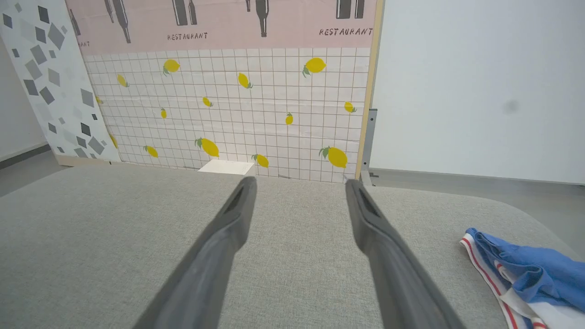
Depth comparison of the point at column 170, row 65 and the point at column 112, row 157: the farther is the point at column 112, row 157.
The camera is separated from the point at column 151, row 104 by one hundred two centimetres.
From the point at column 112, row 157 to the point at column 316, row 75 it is one hundred twenty centimetres.
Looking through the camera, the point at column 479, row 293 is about twenty-four centimetres away.
